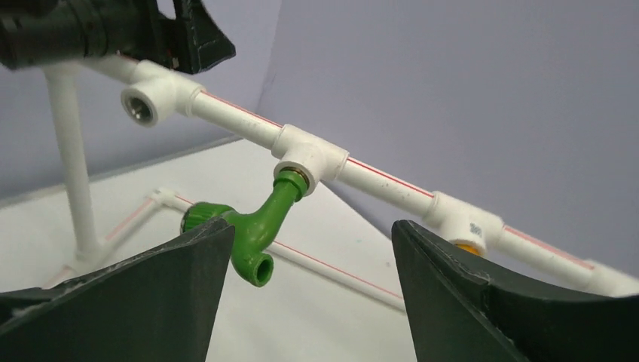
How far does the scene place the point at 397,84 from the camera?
2.219 feet

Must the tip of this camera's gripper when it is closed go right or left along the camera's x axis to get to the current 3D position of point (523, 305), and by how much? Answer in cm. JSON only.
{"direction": "right", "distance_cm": 3.8}

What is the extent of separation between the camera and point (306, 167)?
0.26 m

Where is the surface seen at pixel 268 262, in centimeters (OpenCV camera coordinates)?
(-3.1, 5.3, 20.9)

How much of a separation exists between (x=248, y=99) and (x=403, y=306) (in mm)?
671

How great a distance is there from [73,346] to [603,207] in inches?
26.77

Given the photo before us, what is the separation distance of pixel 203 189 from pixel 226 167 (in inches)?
3.88

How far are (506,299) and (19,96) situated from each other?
0.71 m

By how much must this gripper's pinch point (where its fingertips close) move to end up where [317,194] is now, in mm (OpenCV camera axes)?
(4, 22, 687)

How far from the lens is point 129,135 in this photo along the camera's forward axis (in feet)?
2.36

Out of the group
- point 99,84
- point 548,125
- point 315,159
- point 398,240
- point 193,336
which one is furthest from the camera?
point 99,84

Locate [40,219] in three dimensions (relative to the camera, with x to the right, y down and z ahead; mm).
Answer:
(-485, 69, 563)

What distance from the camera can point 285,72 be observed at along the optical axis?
2.864 feet

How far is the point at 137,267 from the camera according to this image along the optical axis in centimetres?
8.2

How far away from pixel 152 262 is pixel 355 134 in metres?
0.72

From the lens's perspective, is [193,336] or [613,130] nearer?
[193,336]

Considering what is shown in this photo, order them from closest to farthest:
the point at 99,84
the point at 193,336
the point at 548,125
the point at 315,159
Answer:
the point at 193,336
the point at 315,159
the point at 548,125
the point at 99,84

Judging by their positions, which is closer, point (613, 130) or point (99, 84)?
point (613, 130)

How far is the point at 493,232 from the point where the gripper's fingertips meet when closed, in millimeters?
192

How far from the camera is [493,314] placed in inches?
2.52

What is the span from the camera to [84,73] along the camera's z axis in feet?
1.88

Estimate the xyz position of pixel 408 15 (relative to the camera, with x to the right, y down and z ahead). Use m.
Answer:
(0.174, -0.312, 0.616)

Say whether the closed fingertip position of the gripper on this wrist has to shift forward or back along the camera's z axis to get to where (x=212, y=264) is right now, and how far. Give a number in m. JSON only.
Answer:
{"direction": "back", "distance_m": 0.033}

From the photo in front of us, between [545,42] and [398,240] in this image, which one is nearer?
[398,240]

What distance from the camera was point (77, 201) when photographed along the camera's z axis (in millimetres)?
430

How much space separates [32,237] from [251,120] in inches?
19.83

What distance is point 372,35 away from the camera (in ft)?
2.22
